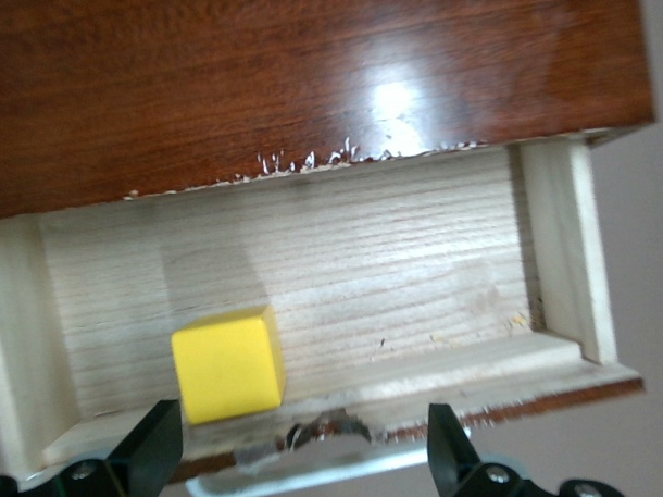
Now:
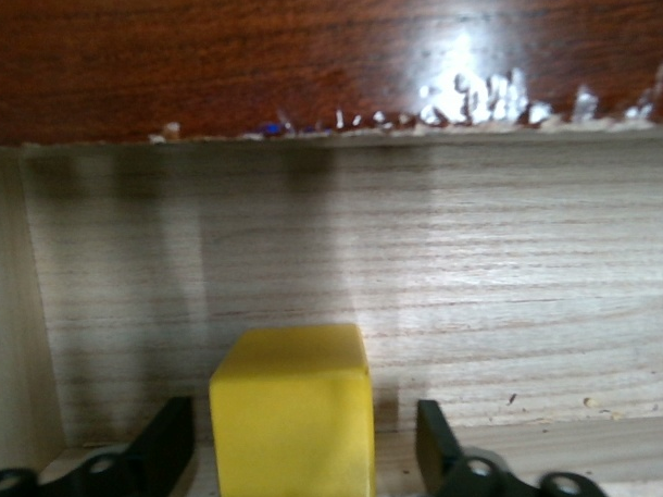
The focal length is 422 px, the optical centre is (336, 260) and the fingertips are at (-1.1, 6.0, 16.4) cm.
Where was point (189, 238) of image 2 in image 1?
[155, 262]
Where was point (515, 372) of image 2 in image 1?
[381, 323]
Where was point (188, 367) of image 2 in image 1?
[162, 349]
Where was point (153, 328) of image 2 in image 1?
[136, 325]
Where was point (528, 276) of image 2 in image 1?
[377, 258]
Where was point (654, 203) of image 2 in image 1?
[447, 202]
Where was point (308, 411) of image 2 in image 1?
[231, 346]
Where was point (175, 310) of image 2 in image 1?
[149, 311]
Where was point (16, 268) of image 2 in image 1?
[43, 294]
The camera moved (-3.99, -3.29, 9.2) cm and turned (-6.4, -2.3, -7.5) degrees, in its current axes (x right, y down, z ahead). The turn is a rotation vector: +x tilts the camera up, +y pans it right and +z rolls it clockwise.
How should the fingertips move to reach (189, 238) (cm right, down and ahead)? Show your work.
Same point in image 1: (155, 262)
Lens distortion: small
With the camera's turn undone = (155, 262) rotated by (6.4, 2.3, 7.5) degrees = (178, 193)
Parallax in y = 193 - 238 = -45 px
Pixels from centre = 193 - 260 = -67 px
Depth = (focal length · move down - pixels from centre · move ahead) / parallax = (422 · (-3.29) - (-67) · 9.2) / (-45) = (-1388.38 - (-616.4)) / (-45) = -771.98 / (-45) = 17.2 cm
Right of the camera = (x - centre x) · depth / focal length = (189 - 336) · 17.2 / 422 = -6.0 cm
Down from the camera = (y - centre y) · depth / focal length = (238 - 260) · 17.2 / 422 = -0.9 cm
Offset = (right, down, depth) - fingertips = (-6.0, -0.9, 17.2) - (-1.1, 6.0, 16.4) = (-4.9, -6.9, 0.8) cm
Between the fingers? no
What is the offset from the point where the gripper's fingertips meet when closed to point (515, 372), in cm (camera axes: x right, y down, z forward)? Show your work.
Same point in image 1: (381, 323)
Lens distortion: small
With the camera's turn undone = (381, 323) rotated by (6.4, 2.3, 7.5) degrees = (392, 282)
Parallax in x = 392 - 515 = -123 px
Pixels from centre = 392 - 336 = 56 px
Depth = (focal length · move right - pixels from centre · move ahead) / parallax = (422 · (-3.99) - 56 · 9.2) / (-123) = (-1683.78 - 515.2) / (-123) = -2198.98 / (-123) = 17.9 cm
Right of the camera = (x - centre x) · depth / focal length = (515 - 336) · 17.9 / 422 = 7.6 cm
Down from the camera = (y - centre y) · depth / focal length = (372 - 260) · 17.9 / 422 = 4.8 cm
Offset = (right, down, depth) - fingertips = (7.6, 4.8, 17.9) - (-1.1, 6.0, 16.4) = (8.7, -1.2, 1.5) cm
Between the fingers? no
